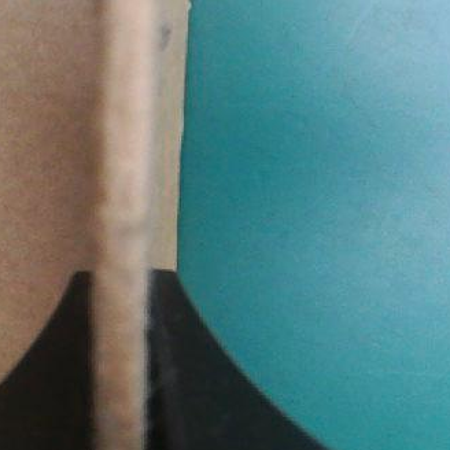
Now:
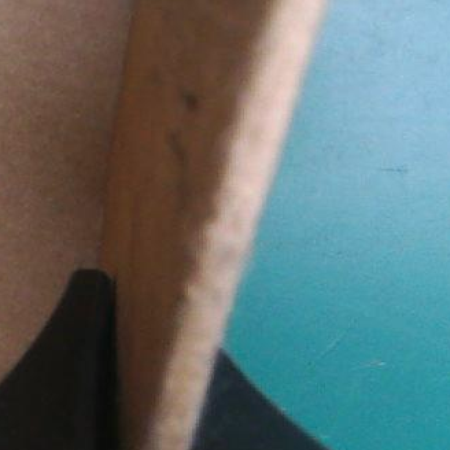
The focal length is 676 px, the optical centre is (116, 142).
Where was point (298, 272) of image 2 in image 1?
hidden
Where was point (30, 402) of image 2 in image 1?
on the gripper
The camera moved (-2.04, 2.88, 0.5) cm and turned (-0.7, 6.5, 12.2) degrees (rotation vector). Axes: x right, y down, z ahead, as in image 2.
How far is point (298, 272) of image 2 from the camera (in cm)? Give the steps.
Match in image 1: hidden, so can't triangulate
Depth by eye ≈ 17.4 cm
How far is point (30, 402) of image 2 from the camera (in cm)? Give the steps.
Match in image 1: it moves with the camera, so can't triangulate
Depth by eye ≈ 7.8 cm
